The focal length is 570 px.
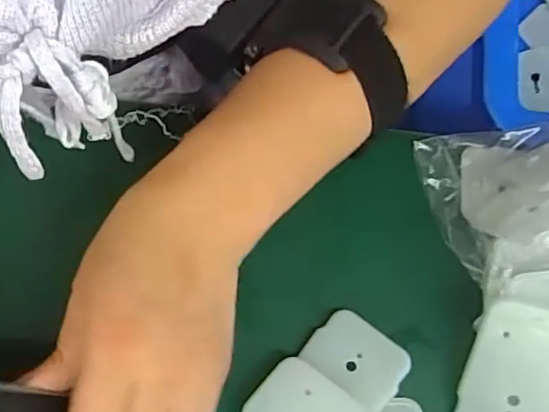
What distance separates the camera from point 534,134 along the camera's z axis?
320 mm

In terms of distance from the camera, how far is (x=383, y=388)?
27.4 cm

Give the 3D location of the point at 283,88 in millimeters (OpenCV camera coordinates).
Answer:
(2, -48, 243)

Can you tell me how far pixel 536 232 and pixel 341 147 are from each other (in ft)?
0.320

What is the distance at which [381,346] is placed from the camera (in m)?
0.282

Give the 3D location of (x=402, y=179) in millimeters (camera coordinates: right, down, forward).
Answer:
(66, -13, 325)

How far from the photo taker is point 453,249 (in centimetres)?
31.4

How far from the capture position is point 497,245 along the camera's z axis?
0.967 feet

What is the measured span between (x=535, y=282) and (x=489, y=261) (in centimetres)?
2.4

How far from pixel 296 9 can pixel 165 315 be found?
14.5 cm

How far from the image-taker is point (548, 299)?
0.280 metres

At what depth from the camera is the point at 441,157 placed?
0.329 m

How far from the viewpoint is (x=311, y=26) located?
251mm

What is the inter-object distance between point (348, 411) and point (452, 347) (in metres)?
0.067

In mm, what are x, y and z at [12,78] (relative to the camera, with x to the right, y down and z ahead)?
(-80, -39, 167)

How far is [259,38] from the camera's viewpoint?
266 mm

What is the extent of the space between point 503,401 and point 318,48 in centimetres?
18.2
